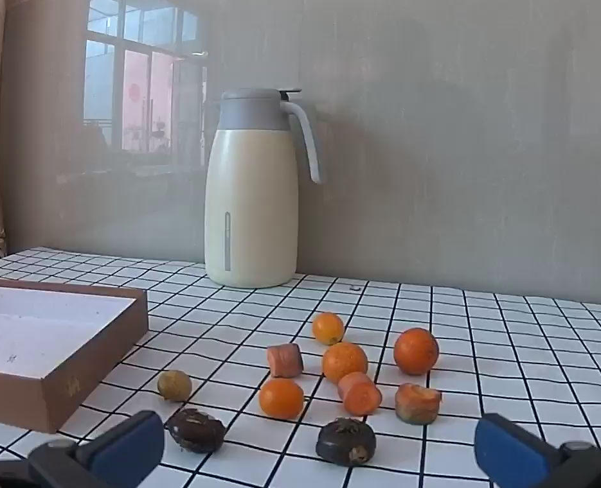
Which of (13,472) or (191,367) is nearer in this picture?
(13,472)

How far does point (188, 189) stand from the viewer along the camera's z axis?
786 millimetres

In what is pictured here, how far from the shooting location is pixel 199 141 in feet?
2.52

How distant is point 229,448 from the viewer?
308 millimetres

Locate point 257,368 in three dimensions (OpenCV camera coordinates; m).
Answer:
(-0.040, 0.114, 0.428)

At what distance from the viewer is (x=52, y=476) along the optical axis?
69 millimetres

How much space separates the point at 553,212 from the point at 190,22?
0.65 metres

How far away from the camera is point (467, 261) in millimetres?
687

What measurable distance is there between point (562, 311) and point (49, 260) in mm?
840

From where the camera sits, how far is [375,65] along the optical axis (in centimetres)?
67.6

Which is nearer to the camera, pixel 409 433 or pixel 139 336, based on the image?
pixel 409 433

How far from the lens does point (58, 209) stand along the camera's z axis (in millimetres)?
867

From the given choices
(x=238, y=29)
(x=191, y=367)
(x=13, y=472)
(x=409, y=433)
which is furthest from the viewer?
(x=238, y=29)

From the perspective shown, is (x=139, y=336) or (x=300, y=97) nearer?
(x=139, y=336)

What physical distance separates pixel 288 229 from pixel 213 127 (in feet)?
0.76

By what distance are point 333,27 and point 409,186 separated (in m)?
0.27

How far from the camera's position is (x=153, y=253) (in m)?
0.82

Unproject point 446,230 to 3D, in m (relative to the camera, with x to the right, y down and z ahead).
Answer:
(0.215, -0.022, 0.689)

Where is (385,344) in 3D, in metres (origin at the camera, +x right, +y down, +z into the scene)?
(0.090, 0.105, 0.492)

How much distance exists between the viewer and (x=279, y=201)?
649 millimetres

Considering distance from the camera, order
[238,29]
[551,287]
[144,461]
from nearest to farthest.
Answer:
1. [144,461]
2. [551,287]
3. [238,29]

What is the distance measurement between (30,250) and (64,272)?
21.1cm
